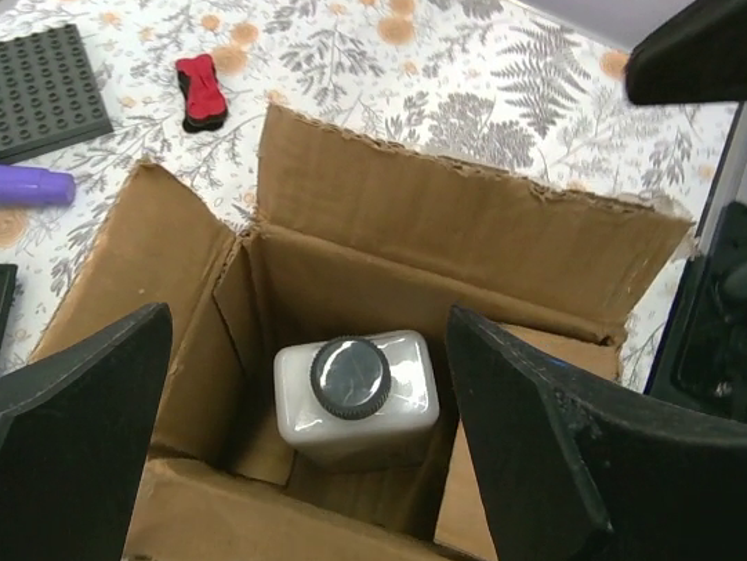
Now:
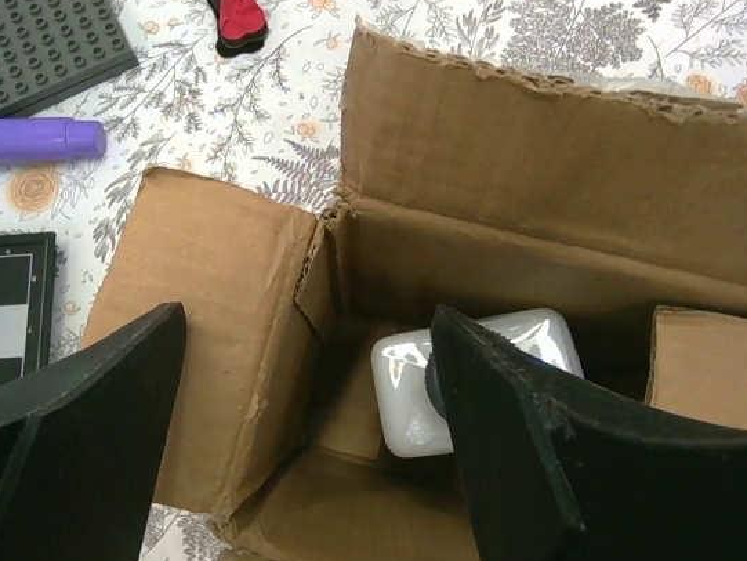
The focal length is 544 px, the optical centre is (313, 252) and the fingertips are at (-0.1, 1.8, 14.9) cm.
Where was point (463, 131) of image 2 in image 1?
[336, 176]
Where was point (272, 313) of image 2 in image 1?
[197, 299]
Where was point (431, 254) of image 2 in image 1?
[323, 275]
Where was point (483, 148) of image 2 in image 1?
[350, 189]
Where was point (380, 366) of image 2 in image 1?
[279, 370]
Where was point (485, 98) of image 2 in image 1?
[349, 153]
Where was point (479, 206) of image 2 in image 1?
[350, 233]
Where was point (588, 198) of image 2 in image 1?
[422, 229]
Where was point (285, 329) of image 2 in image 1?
[203, 314]
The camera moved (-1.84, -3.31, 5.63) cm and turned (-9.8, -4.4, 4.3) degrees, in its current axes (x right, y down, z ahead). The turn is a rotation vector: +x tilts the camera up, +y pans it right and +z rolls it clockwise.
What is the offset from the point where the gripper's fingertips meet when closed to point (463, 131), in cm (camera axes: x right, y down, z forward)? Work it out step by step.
Match in image 1: (336, 176)
Lens distortion: small
Corrected for the turn = (336, 176) rotated by (9.8, 4.4, -4.3) degrees = (370, 74)
Parallax in x = 370 − 463 = -93 px
Pixels from centre = 370 − 313 = 57 px
Depth = (focal length × move right − pixels from centre × move ahead) ÷ parallax = (544 × (-1.84) − 57 × 5.63) ÷ (-93) = (-1000.96 − 320.91) ÷ (-93) = -1321.87 ÷ (-93) = 14.2 cm
Right of the camera = (x − centre x) × depth ÷ focal length = (463 − 313) × 14.2 ÷ 544 = 3.9 cm
Down from the camera = (y − centre y) × depth ÷ focal length = (131 − 252) × 14.2 ÷ 544 = -3.2 cm
From the fingertips = (right, down, depth) − fingertips = (3.9, -3.2, 14.2) − (-0.1, 1.8, 14.9) = (4.0, -5.0, -0.7) cm
Is that point where the fingertips would close? no
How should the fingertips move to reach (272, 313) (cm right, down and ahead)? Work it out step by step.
Match in image 1: (197, 299)
Lens distortion: small
Corrected for the turn = (197, 299) rotated by (9.8, 4.4, -4.3) degrees = (241, 213)
Parallax in y = 213 − 313 = -100 px
Pixels from centre = 213 − 252 = -39 px
Depth = (focal length × move down − pixels from centre × move ahead) ÷ parallax = (544 × (-3.31) − (-39) × 5.63) ÷ (-100) = (-1800.64 − (-219.57)) ÷ (-100) = -1581.07 ÷ (-100) = 15.8 cm
Right of the camera = (x − centre x) × depth ÷ focal length = (272 − 313) × 15.8 ÷ 544 = -1.2 cm
Down from the camera = (y − centre y) × depth ÷ focal length = (313 − 252) × 15.8 ÷ 544 = 1.8 cm
From the fingertips = (right, down, depth) − fingertips = (-1.2, 1.8, 15.8) − (-0.1, 1.8, 14.9) = (-1.1, 0.0, 0.9) cm
Is that point where the fingertips would close? maybe
